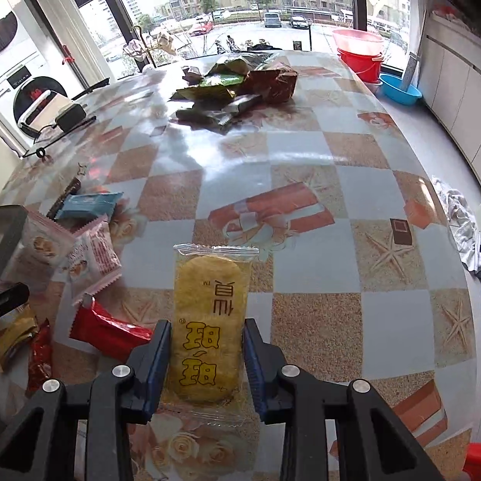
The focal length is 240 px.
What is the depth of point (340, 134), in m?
0.208
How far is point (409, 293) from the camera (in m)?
0.129
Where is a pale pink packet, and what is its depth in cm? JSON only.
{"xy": [95, 266], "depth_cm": 18.8}
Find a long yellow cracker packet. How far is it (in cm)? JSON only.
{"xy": [211, 276], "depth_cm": 10.7}
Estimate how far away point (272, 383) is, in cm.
7.1
